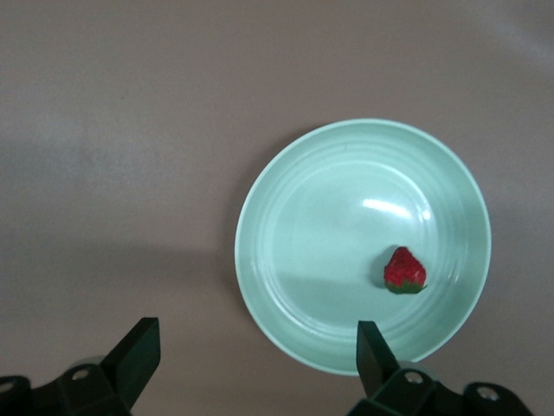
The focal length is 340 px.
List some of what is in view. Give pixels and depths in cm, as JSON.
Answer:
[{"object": "plate", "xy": [329, 217], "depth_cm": 27.2}, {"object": "strawberry", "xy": [404, 271], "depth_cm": 25.2}]

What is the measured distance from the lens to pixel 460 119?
27.6 centimetres

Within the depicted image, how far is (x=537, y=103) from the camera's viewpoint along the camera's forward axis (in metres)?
0.278

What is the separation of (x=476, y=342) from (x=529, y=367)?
55 millimetres

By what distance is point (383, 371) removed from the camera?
0.114 meters

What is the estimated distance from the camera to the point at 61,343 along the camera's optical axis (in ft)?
0.904

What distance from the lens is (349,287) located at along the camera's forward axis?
0.910ft

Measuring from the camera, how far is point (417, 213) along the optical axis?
275 mm

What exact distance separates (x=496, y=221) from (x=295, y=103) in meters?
0.198

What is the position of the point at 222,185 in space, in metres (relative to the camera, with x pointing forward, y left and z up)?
(0.271, 0.047, 0.021)

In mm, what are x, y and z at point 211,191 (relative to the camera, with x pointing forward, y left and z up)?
(271, 55, 16)

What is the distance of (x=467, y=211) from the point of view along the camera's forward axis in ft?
0.863

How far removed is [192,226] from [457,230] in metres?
0.215

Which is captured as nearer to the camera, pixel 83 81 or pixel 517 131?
pixel 83 81

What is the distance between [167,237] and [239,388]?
0.144 metres

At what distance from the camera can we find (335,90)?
26.9 cm
